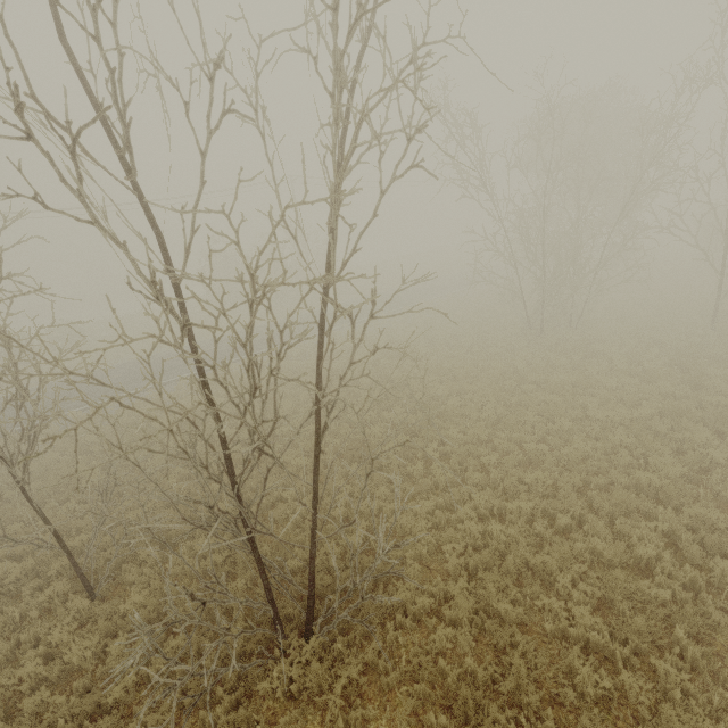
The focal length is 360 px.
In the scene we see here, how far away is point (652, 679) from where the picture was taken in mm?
5684

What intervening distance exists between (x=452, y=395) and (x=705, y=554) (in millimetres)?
8802

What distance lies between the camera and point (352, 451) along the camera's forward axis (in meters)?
11.4

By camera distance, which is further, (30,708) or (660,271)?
(660,271)

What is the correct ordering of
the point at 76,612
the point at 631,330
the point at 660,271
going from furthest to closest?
the point at 660,271
the point at 631,330
the point at 76,612

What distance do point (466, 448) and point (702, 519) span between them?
206 inches

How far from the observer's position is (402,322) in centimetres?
2417

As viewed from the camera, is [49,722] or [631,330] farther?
[631,330]

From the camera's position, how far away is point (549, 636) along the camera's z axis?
20.8ft

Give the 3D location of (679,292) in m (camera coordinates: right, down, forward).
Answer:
(19.95, -4.49, 23.00)

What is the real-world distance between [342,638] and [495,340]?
16.1m

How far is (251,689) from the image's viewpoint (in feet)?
20.3

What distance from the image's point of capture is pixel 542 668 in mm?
5648

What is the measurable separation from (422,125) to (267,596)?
807 cm

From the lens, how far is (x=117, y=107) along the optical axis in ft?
13.4

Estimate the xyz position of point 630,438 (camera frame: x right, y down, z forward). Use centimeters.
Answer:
(753, 210, 1027)

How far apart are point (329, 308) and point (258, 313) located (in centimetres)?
767

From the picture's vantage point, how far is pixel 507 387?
49.7 feet

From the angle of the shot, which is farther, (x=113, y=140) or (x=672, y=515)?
(x=672, y=515)

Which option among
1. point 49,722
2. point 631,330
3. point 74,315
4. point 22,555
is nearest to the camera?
point 49,722

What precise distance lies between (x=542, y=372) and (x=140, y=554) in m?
15.1
